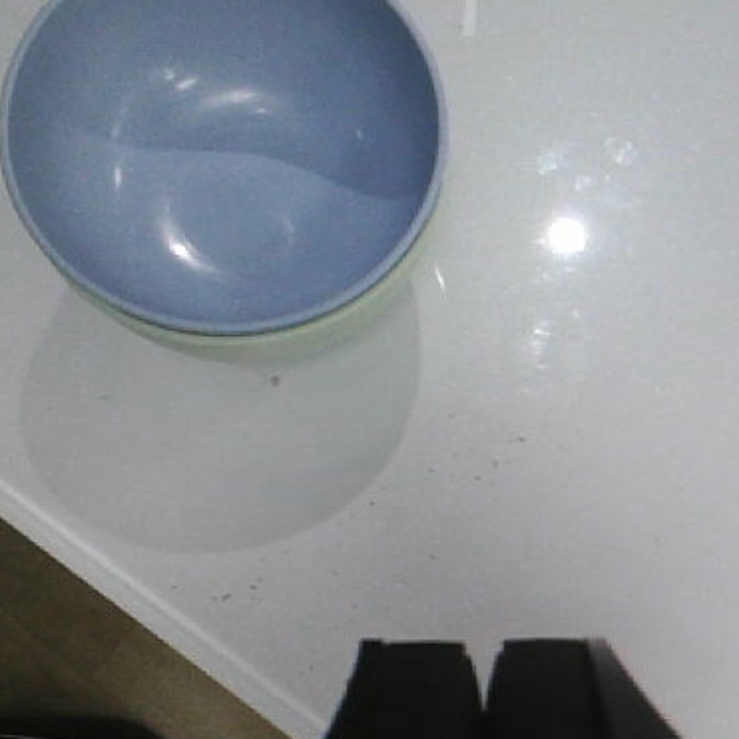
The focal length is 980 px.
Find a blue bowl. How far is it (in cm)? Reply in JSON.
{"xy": [222, 160], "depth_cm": 36.1}
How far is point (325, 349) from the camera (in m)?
0.361
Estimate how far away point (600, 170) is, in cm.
39.3
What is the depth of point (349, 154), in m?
0.356
